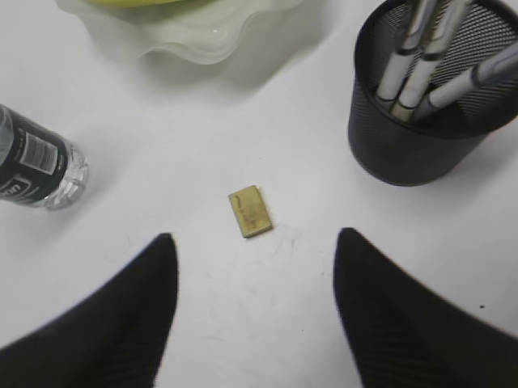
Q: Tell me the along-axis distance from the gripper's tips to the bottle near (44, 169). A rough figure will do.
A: about 6 in
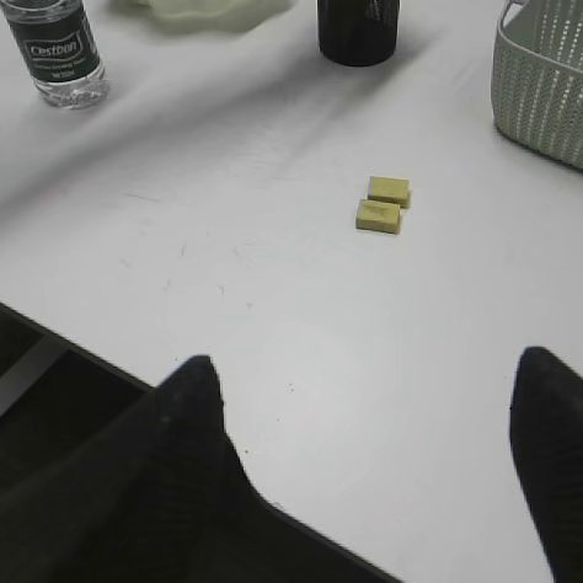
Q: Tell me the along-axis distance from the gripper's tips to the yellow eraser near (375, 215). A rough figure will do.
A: about 13 in
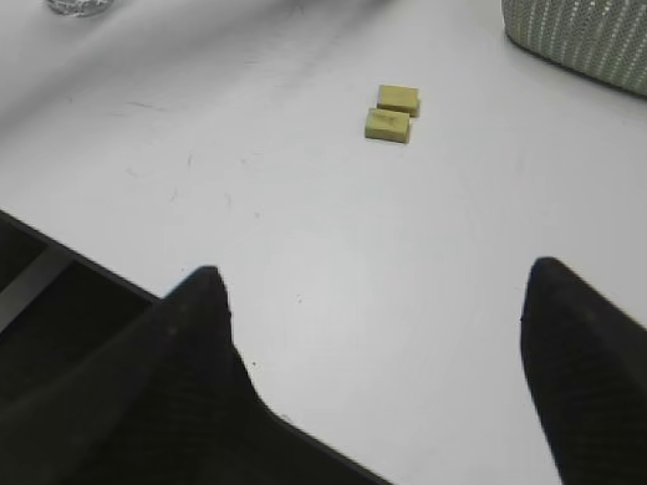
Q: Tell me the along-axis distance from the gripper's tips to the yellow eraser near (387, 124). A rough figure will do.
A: about 13 in
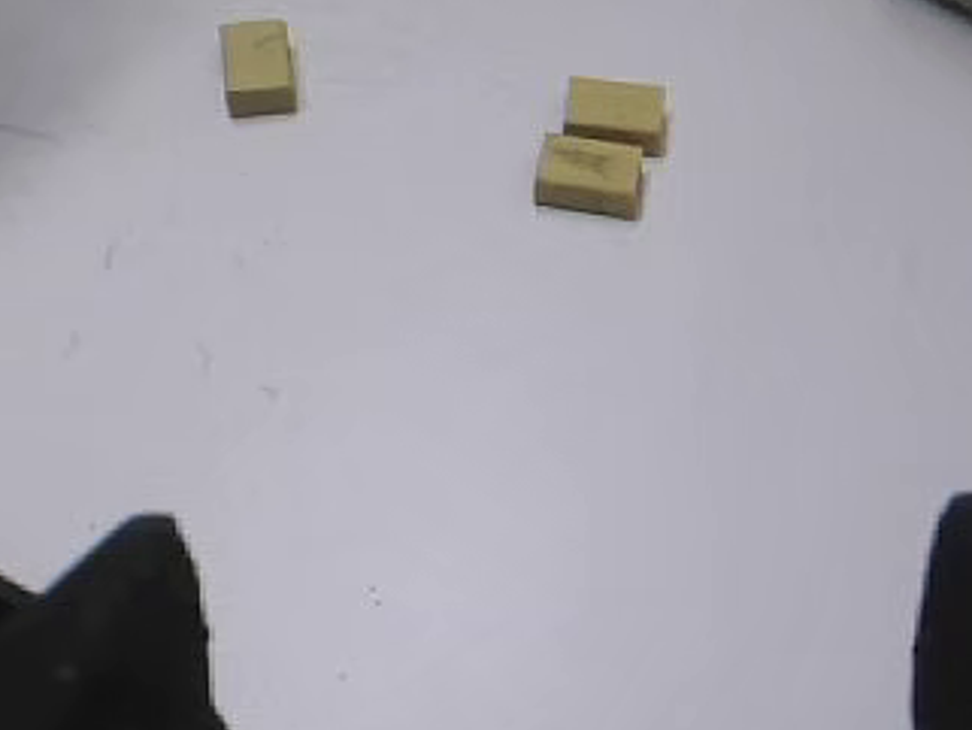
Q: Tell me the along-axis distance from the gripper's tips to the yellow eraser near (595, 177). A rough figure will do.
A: about 13 in
